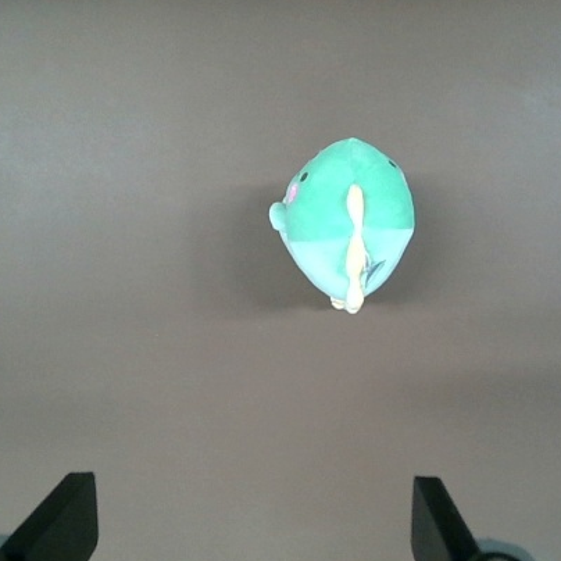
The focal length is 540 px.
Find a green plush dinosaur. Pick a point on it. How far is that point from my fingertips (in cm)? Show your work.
Where the fingertips would meet: at (259, 489), depth ≈ 16.4 cm
Green plush dinosaur: at (342, 221), depth ≈ 39.6 cm
Ahead = object depth - fingertip depth = 39.6 - 16.4 = 23.2 cm
Right of the fingertips ≈ 4.5 cm
Down from the fingertips ≈ -11.3 cm
Distance = sqrt(ahead^2 + right^2 + down^2) = sqrt(23.2^2 + 4.5^2 + (-11.3)^2) = 26.2 cm
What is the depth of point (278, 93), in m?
0.553
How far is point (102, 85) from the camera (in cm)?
55.7
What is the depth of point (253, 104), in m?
0.555
